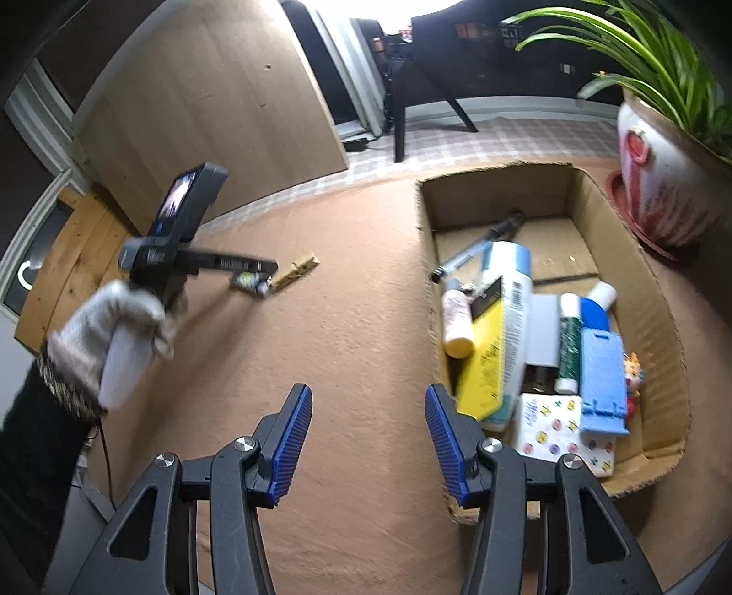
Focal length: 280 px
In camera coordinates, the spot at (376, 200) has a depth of 334 mm.
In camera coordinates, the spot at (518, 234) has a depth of 238 mm.
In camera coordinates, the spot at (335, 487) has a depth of 196 mm.
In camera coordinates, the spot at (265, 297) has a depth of 320 mm.
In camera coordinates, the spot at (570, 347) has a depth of 153 mm.
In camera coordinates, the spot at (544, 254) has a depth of 220 mm.
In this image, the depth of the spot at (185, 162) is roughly 385 mm.
